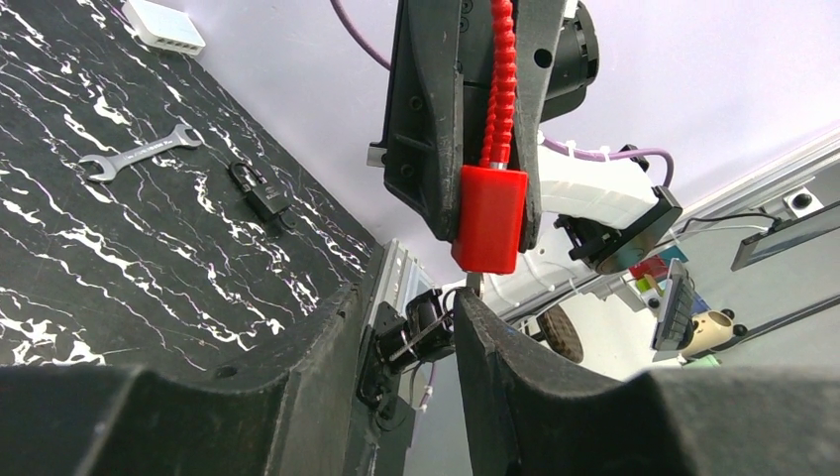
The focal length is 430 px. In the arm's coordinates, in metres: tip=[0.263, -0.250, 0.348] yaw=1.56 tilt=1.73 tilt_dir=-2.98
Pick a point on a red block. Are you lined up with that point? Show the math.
Red block: pixel (485, 247)
Where the gripper would land, going straight down: (405, 293)
Offset right in the image ≈ -0.004 m
Offset up in the image ≈ -0.009 m (measured in the arm's xy plane; from this camera angle, the point appears above the landing spot)
Image right, in the arm's axes = (cos(yaw), sin(yaw)) = (cos(1.56), sin(1.56)) = (0.011, 1.000)
Image up, in the arm's axes = (-sin(yaw), cos(yaw)) = (-1.000, 0.011)
Move = offset right * image right + offset up * image up = -0.004 * (0.011, 1.000) + (-0.009) * (-1.000, 0.011) = (0.009, -0.004) m
New position = tip + move = (0.263, -0.250) + (0.009, -0.004) = (0.272, -0.254) m
Length of the move = sqrt(0.009^2 + (-0.004)^2) = 0.010 m
Lined up (within 0.02 m)? 0.010 < 0.02, so yes
